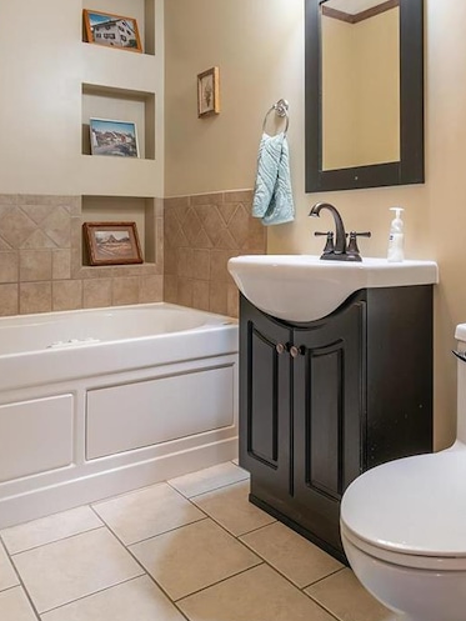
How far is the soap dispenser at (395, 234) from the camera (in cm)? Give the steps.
Edge pixels: (395, 207), (395, 262)
Physical span ≈ 17.8 cm
Span in pixels = 262 − 207 = 55 px
Focal length ≈ 550 px
Depth = focal length × physical span / span in pixels = 550 × 17.8 / 55 = 178.0 cm
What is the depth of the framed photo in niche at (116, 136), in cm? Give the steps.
Edge pixels: (89, 138), (137, 138)
Physical span ≈ 27.8 cm
Span in pixels = 137 − 89 = 48 px
Depth = focal length × physical span / span in pixels = 550 × 27.8 / 48 = 318.5 cm
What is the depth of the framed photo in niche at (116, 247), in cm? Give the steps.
Edge pixels: (83, 244), (140, 244)
Physical span ≈ 32.6 cm
Span in pixels = 140 − 83 = 57 px
Depth = focal length × physical span / span in pixels = 550 × 32.6 / 57 = 314.6 cm
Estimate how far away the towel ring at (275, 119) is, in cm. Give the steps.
Edge pixels: (276, 101), (276, 135)
Physical span ≈ 14.9 cm
Span in pixels = 135 − 101 = 34 px
Depth = focal length × physical span / span in pixels = 550 × 14.9 / 34 = 241.0 cm
